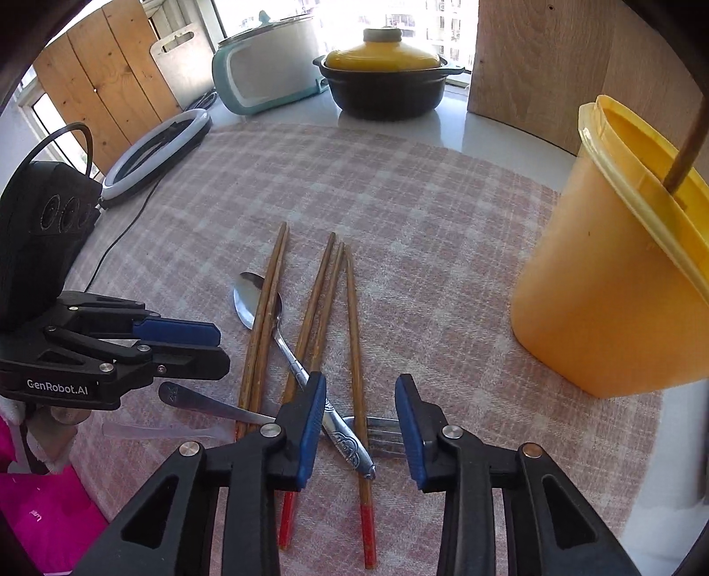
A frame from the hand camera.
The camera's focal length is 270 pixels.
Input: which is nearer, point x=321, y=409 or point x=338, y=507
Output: point x=321, y=409
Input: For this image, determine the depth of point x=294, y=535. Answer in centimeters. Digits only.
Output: 12.4
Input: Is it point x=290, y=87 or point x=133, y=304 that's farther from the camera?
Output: point x=290, y=87
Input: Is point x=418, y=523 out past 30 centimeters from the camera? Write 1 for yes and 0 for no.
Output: 0
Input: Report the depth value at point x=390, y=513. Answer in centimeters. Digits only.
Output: 12.6
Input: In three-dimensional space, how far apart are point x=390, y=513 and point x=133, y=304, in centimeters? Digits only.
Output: 21.4
